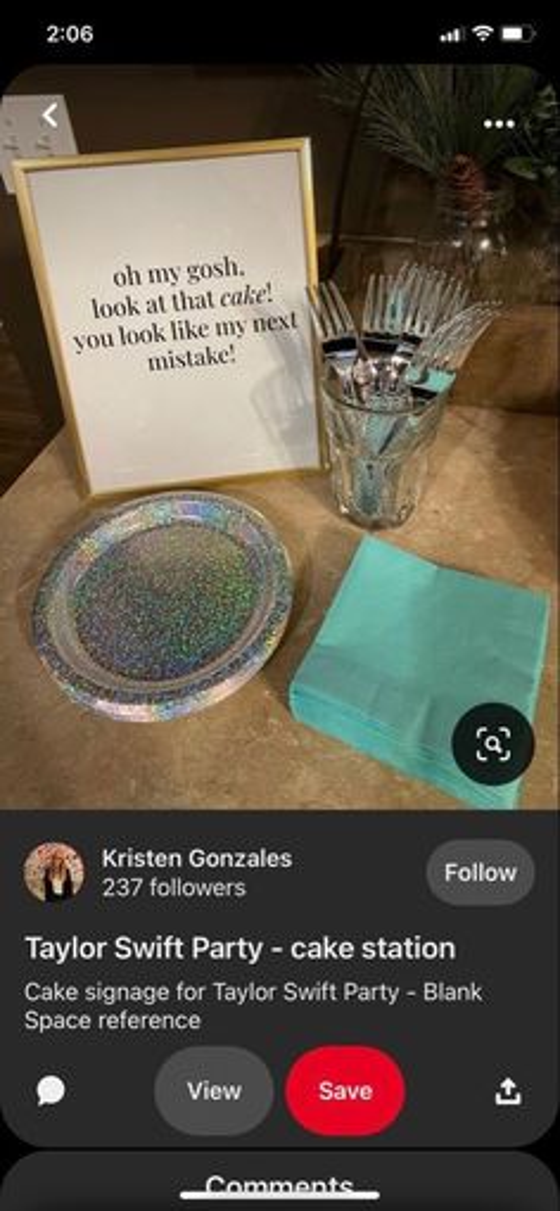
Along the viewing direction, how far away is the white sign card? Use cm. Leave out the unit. 69.5
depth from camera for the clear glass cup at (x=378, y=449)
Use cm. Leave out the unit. 69.5
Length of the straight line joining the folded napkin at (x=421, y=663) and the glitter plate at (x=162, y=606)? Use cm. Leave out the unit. 18.4
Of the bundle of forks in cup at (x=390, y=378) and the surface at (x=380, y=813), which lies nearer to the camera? surface at (x=380, y=813)
